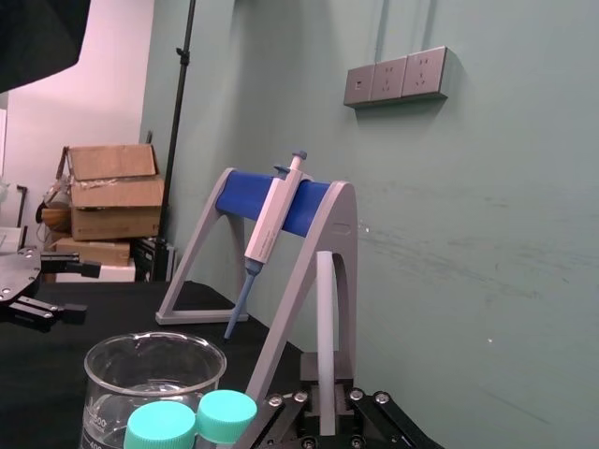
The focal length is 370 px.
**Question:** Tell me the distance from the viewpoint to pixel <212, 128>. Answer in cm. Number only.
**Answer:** 155.8

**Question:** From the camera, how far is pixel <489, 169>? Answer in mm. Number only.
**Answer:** 643

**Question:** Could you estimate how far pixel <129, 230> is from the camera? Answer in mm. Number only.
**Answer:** 1770

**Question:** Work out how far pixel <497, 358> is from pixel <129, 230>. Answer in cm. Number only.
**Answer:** 165.4

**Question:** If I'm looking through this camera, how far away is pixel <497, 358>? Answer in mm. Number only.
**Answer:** 612

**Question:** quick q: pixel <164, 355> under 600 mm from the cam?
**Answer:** yes

